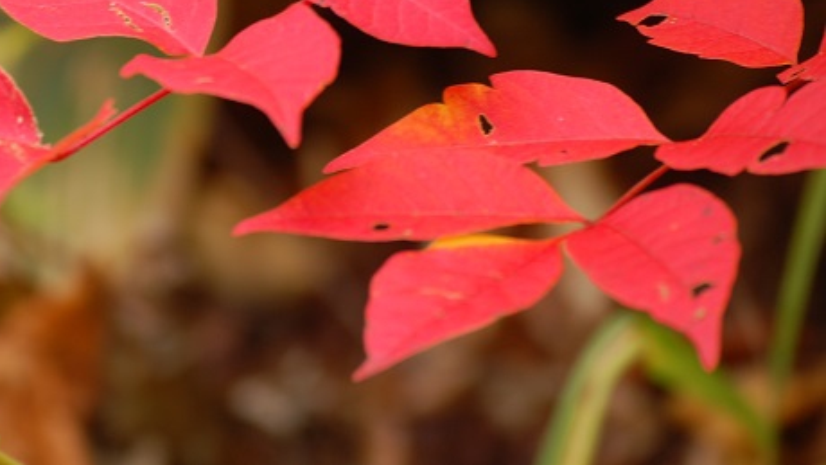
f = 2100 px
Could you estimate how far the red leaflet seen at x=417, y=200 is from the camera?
34.2 centimeters
